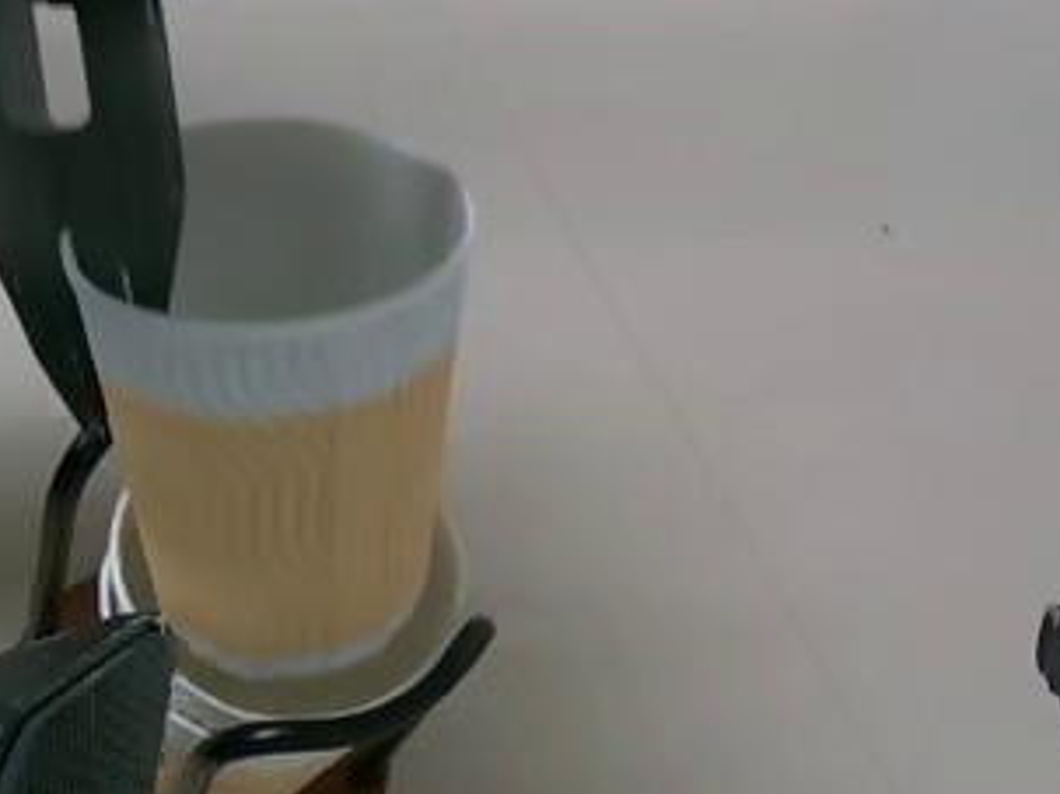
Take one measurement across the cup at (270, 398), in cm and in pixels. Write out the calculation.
Actual size ≈ 6.1 cm
Endpoints: (103, 379), (447, 418)
Size in the image = √((447 − 103)² + (418 − 379)²) = 346 px
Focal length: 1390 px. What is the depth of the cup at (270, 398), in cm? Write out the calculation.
Distance = focal length × actual size / size in the image = 1390 × 6.1 / 346 = 24.5 cm
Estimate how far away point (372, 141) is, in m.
0.243
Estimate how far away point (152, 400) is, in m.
0.227
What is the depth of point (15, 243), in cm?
22.8
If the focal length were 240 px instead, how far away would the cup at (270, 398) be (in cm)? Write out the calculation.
Distance = focal length × actual size / size in the image = 240 × 6.1 / 346 = 4.2 cm
